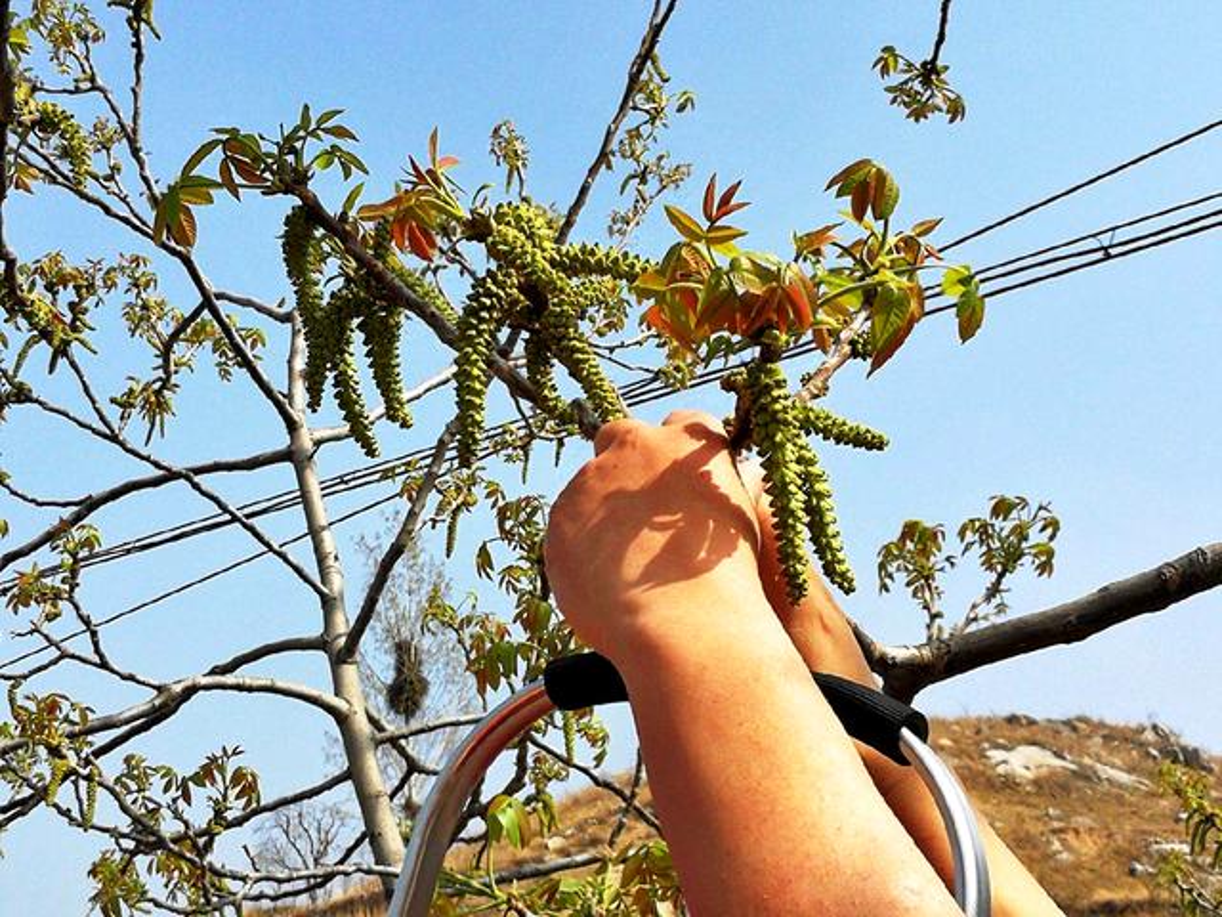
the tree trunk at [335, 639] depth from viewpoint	370.5 cm
